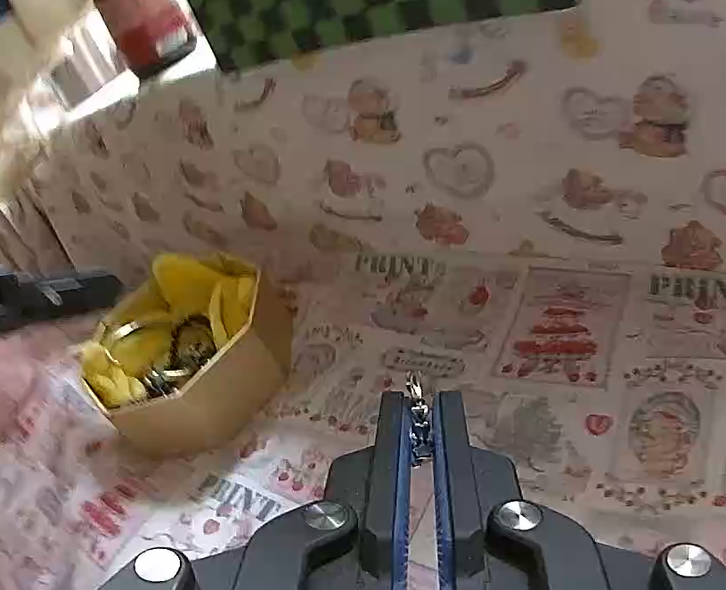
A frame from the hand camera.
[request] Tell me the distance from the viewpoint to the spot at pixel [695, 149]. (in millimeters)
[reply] 185 millimeters.
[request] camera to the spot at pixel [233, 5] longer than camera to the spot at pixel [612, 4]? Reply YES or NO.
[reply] YES.
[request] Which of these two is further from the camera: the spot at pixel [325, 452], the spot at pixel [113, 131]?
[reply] The spot at pixel [113, 131].
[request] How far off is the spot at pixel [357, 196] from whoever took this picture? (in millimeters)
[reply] 303 millimeters.
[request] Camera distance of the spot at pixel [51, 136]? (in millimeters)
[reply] 435 millimeters.
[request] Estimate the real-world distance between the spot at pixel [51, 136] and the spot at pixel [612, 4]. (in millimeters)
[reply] 470 millimeters.
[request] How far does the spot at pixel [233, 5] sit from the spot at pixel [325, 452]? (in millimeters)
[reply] 202 millimeters.
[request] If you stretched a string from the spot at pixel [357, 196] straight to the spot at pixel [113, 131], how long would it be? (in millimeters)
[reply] 214 millimeters.
